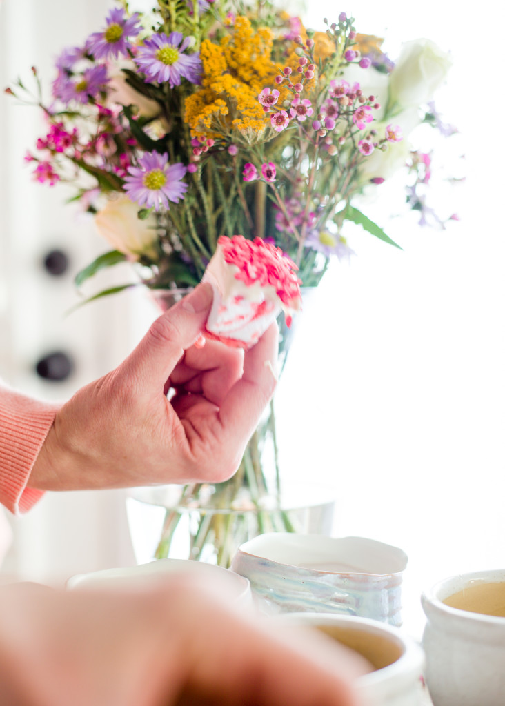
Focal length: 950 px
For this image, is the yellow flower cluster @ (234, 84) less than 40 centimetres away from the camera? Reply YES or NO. NO.
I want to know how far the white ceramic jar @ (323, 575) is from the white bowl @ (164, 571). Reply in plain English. The real-world distance between the white ceramic jar @ (323, 575) and the white bowl @ (164, 571) is approximately 8.8 centimetres.
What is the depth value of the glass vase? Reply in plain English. Seen from the camera, the glass vase lies at a depth of 75.0 centimetres.
